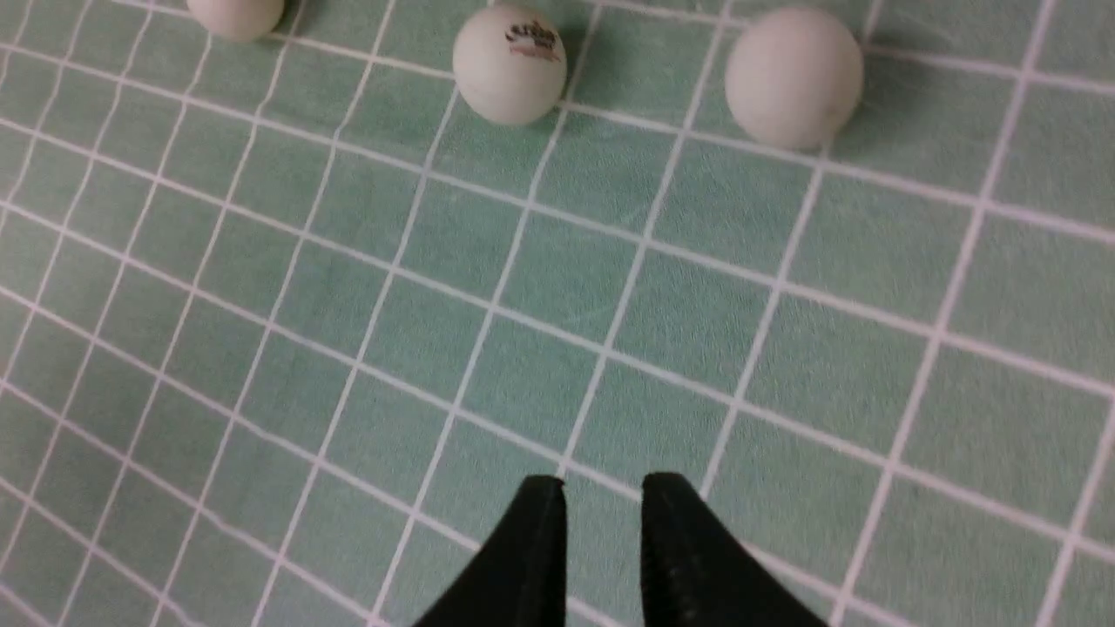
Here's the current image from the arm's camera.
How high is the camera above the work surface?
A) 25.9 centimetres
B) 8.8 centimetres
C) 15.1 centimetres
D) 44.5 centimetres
A
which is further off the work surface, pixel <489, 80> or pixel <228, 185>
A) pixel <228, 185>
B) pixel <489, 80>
B
